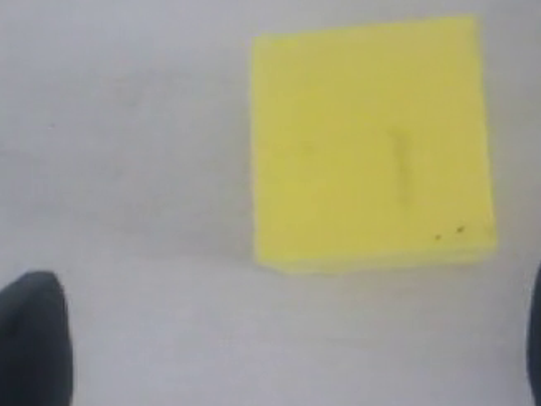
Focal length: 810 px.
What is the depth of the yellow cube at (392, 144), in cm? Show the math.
Actual size ≈ 6.2 cm
Edges: (254, 156), (485, 137)
Apparent size = √((485 - 254)² + (156 - 137)²) = 232 px
Depth = focal length · actual size / apparent size = 810 · 6.2 / 232 = 21.6 cm
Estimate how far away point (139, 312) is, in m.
0.272
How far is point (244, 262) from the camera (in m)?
0.272
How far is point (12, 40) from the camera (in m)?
0.307
